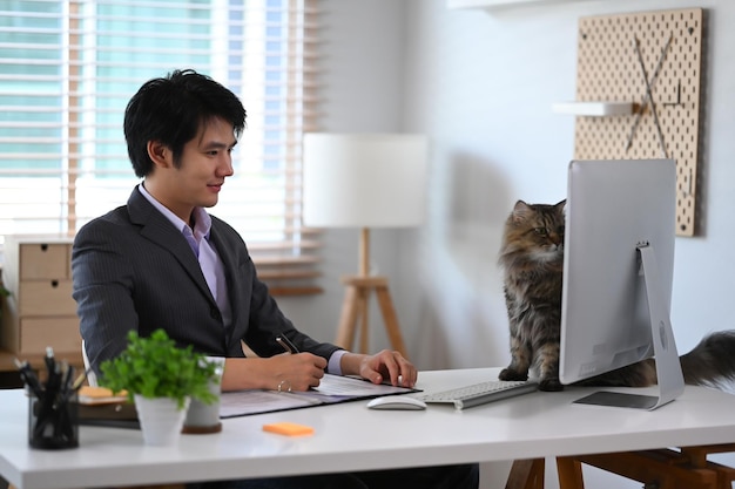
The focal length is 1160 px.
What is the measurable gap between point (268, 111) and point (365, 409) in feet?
9.02

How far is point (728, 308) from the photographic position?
3.29 m

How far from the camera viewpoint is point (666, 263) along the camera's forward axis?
258 cm

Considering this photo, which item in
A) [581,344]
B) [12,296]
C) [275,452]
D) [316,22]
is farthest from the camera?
[316,22]

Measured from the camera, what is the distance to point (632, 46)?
3.58m

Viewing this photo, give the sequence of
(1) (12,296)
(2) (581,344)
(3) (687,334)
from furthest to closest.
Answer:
(1) (12,296), (3) (687,334), (2) (581,344)

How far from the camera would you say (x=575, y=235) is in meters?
2.20

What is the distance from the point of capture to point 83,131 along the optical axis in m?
4.54

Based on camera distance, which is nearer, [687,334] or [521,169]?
[687,334]

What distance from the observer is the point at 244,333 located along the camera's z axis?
279cm

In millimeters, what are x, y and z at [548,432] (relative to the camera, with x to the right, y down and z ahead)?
(332, 344, 2115)

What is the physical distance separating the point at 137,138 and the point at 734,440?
1.44m

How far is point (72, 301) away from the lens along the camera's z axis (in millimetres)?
4090

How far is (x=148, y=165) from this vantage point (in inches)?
105

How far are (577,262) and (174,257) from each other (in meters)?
0.89

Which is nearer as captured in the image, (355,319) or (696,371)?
(696,371)

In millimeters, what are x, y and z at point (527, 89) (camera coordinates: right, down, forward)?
(579, -560, 4180)

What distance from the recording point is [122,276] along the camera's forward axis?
96.2 inches

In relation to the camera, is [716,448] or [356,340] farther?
[356,340]

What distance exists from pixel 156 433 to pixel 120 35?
2.94 meters

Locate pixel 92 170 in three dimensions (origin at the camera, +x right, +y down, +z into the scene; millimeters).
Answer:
(-1081, -290, 4539)

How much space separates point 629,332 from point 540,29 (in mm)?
1911

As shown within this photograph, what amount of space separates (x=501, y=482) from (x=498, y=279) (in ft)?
2.46
